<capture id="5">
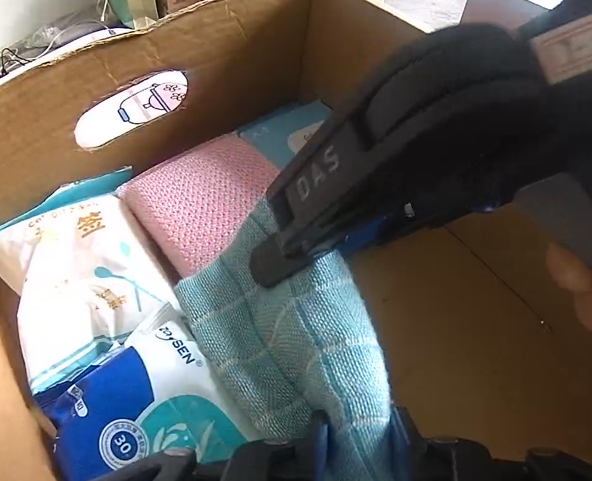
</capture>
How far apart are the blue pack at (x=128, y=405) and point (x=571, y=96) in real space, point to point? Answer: Just about 185 mm.
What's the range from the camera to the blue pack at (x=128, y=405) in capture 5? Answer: It's roughly 169 mm from the lens.
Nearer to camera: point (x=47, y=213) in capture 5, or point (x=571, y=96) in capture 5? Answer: Point (x=571, y=96) in capture 5 is closer.
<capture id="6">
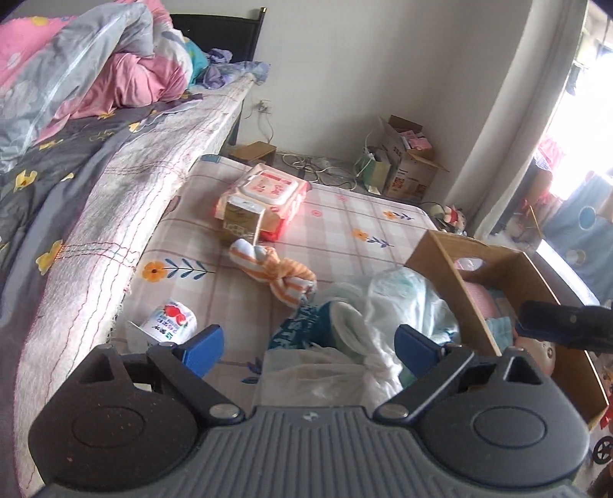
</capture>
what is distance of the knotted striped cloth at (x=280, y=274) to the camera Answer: About 373 mm from the camera.
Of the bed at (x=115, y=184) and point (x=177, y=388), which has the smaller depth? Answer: Point (x=177, y=388), it seems.
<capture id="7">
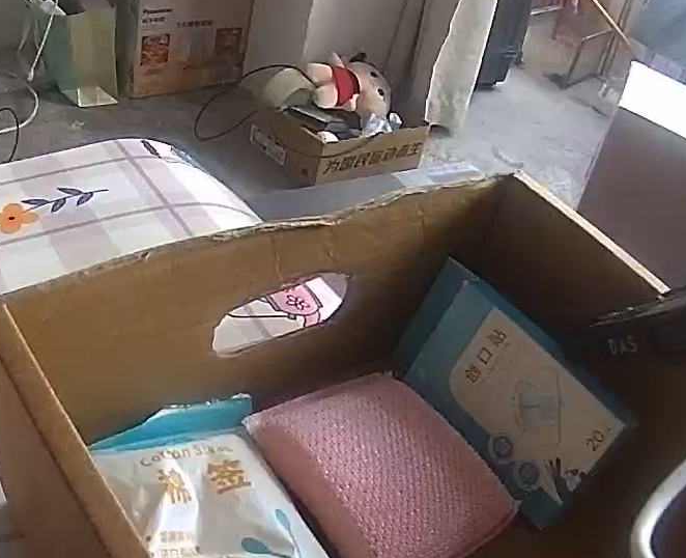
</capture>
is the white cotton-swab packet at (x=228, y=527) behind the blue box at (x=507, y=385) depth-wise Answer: nope
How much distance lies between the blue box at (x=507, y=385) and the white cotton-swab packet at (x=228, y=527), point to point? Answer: ~152 mm
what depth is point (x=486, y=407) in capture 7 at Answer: Looks like 379 mm.
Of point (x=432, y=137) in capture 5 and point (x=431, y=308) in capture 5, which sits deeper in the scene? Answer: Point (x=431, y=308) in capture 5, I'd say.
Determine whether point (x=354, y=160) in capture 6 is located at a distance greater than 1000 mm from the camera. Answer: yep
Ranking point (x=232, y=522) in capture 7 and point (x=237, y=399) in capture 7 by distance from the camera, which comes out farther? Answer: point (x=237, y=399) in capture 7
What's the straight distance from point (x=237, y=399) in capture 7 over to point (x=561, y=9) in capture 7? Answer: About 2477 mm apart.
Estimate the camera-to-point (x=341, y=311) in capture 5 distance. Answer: The depth is 144 mm.
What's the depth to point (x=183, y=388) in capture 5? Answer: Estimated at 173 mm.
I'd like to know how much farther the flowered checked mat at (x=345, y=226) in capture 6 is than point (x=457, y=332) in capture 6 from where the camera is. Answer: 284 mm farther.
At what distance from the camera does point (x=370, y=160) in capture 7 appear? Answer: About 1581 mm from the camera.
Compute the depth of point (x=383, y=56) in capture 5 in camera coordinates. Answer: Maybe 274 mm.
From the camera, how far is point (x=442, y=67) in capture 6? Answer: It's roughly 1536 mm from the lens.
